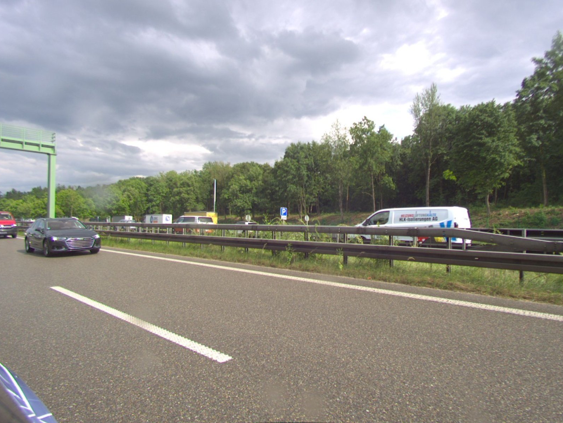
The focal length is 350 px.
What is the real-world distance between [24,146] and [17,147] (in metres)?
0.42

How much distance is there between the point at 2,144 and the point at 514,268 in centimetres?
3488

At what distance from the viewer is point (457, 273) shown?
719cm

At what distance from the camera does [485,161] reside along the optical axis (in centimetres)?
3499

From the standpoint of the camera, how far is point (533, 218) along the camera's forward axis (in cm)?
1089

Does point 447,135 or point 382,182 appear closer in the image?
point 447,135

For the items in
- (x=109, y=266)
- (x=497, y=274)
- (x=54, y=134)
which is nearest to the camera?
(x=497, y=274)

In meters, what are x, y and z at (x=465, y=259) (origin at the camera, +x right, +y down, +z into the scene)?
(3.65, 0.92, 6.84)

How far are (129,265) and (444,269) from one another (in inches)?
353

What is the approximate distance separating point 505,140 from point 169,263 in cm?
3471

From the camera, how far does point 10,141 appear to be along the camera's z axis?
2873 cm

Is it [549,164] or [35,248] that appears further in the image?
[549,164]

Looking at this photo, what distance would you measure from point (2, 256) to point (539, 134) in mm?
43324

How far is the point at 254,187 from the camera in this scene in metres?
74.9

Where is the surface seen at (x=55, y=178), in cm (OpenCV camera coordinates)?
(-1946, -279, 3101)

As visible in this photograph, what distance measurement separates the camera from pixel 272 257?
35.5 ft

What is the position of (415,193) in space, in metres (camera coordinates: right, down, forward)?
(27.47, -3.59, 70.89)

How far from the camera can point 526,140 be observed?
34429 mm

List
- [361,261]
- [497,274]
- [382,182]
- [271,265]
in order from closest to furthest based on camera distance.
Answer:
[497,274] → [361,261] → [271,265] → [382,182]

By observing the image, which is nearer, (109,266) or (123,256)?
(109,266)

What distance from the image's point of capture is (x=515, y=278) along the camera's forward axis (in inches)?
261

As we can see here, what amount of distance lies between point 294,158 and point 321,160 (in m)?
13.0

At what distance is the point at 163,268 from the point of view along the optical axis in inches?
399
